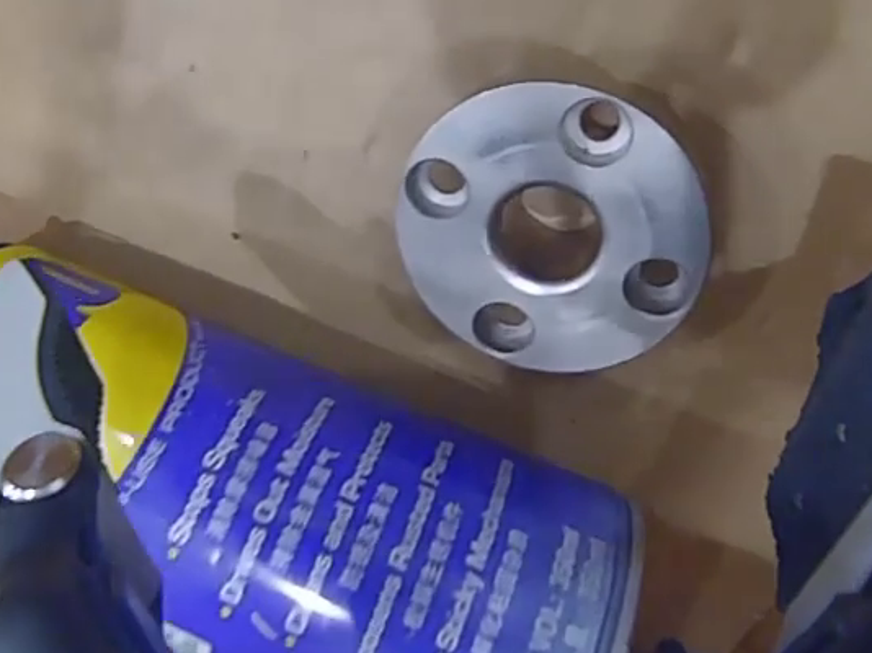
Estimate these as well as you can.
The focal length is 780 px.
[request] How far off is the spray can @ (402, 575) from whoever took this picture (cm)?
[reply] 13.5 centimeters
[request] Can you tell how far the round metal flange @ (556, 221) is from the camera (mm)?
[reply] 143 millimeters
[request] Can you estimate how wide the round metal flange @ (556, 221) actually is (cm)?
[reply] 5.5 centimeters
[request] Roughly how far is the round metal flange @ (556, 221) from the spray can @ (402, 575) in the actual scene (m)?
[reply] 0.068 meters
